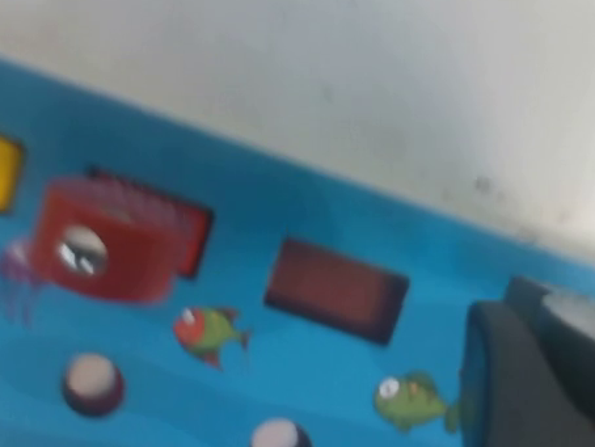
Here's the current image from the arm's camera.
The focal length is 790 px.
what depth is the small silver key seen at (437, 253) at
I can't find the small silver key in this picture.

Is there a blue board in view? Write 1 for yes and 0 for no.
1

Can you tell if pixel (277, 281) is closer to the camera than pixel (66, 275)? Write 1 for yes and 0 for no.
0

